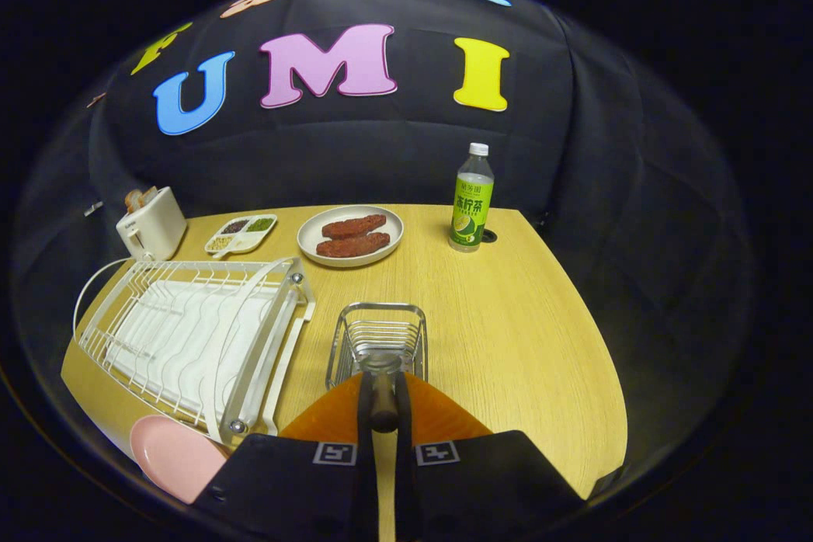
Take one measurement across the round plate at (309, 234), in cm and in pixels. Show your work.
Real span ≈ 19.4 cm
Opposite edges: (297, 236), (401, 236)
Apparent span = 401 - 297 = 104 px
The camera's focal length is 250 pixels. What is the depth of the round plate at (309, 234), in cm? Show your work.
Depth = focal length * real span / apparent span = 250 * 19.4 / 104 = 46.6 cm
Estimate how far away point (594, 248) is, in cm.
58.2
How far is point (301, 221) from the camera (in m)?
0.527
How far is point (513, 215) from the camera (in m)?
0.530
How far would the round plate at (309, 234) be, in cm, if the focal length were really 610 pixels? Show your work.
Depth = focal length * real span / apparent span = 610 * 19.4 / 104 = 113.8 cm
